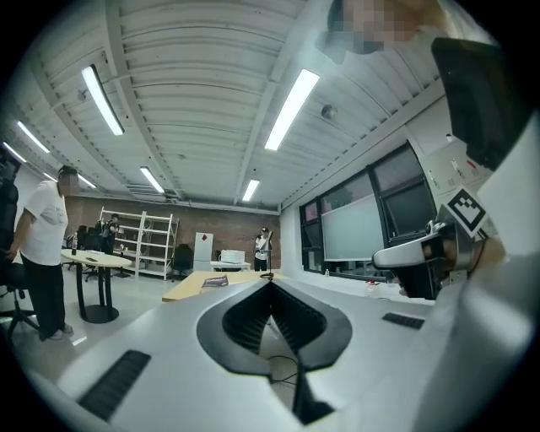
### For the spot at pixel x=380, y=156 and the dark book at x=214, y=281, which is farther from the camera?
spot at pixel x=380, y=156

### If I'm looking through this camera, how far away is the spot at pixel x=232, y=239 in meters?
4.51

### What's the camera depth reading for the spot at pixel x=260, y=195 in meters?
4.34

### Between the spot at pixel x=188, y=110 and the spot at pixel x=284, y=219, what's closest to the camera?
spot at pixel x=188, y=110

